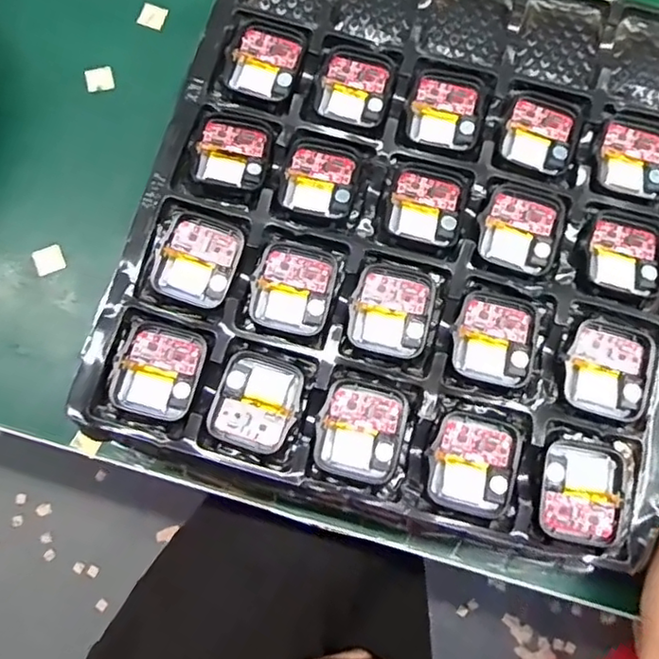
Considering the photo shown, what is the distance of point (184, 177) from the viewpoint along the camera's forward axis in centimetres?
29.8

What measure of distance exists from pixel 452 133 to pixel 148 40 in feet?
0.693

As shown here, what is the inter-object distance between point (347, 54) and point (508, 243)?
130 mm

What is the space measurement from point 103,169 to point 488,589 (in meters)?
0.879

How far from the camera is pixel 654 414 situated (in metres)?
0.268

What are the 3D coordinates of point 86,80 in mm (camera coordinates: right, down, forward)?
(-150, -154, 372)

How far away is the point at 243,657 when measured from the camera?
0.419m

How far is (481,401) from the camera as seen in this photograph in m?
0.275

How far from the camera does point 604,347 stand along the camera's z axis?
0.277 metres

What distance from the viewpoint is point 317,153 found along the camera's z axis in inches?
11.94

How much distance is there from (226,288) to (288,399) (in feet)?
0.196

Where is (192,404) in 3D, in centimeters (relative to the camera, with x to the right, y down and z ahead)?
(-6.1, 3.4, 27.0)

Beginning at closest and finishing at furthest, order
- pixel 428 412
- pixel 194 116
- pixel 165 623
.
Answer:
1. pixel 428 412
2. pixel 194 116
3. pixel 165 623

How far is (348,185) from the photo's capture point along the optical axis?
0.987 ft

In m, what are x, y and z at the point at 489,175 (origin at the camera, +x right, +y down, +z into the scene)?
(0.080, -0.077, 0.301)

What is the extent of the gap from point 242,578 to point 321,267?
0.260m

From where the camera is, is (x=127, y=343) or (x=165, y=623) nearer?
(x=127, y=343)

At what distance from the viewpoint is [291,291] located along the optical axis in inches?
11.31

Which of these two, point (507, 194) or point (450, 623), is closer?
point (507, 194)

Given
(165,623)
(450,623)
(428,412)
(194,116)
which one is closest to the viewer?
(428,412)

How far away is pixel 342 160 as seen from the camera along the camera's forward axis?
0.304 metres

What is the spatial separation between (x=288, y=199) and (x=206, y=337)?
7.8cm

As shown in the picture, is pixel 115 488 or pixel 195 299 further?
pixel 115 488
